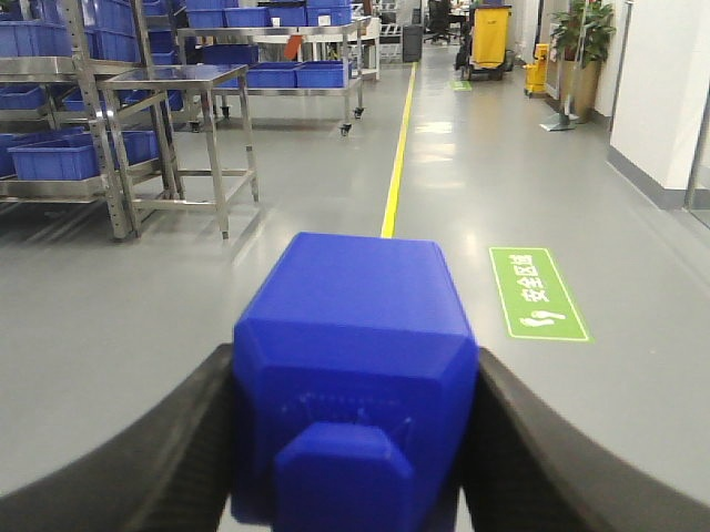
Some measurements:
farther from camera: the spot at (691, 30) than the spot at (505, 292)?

yes

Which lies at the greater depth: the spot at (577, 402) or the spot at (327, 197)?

spot at (327, 197)

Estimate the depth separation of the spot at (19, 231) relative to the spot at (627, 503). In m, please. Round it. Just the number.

2.9

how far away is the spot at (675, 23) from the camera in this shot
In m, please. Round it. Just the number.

2.9

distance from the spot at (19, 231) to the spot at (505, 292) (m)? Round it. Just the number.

2.5

